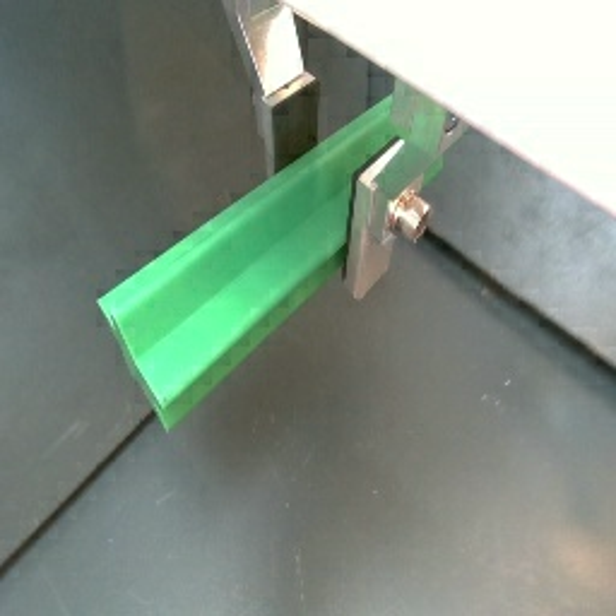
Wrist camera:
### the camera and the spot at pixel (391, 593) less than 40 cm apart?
Yep

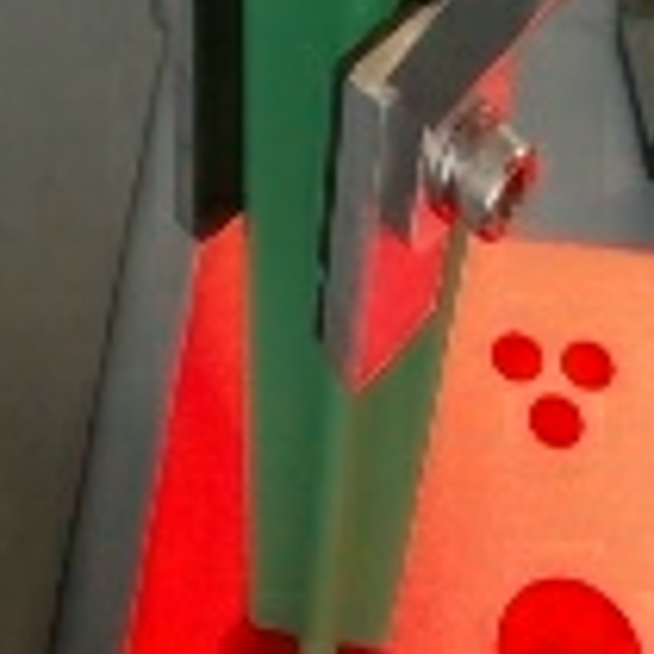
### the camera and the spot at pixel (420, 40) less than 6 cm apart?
Nope

